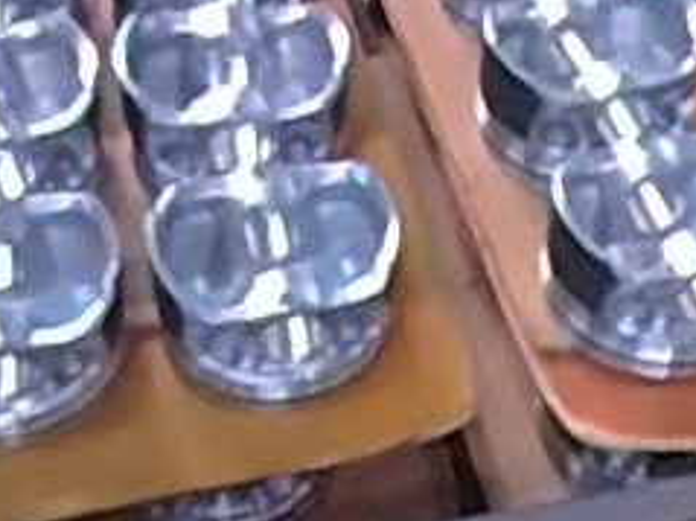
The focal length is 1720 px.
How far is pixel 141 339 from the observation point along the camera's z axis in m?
0.61

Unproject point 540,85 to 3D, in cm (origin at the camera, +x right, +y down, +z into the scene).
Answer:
(7.0, -6.4, 62.3)

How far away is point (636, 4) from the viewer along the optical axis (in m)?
0.66

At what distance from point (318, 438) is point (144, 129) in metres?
0.13

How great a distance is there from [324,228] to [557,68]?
0.11m

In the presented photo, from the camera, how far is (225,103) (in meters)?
0.62

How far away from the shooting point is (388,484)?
620mm

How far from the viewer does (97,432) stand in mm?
587

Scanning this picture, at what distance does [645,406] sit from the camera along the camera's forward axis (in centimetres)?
58.7

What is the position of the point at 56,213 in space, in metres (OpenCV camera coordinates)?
(-0.096, -0.015, 0.577)

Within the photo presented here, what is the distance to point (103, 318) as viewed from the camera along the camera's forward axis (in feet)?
1.83

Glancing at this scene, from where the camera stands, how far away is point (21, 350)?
1.818 feet

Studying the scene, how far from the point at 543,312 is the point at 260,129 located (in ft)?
0.40

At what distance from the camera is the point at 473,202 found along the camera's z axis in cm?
62.5

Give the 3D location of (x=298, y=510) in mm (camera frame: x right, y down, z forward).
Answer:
(-17, 88, 611)

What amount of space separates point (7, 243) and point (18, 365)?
0.05 m
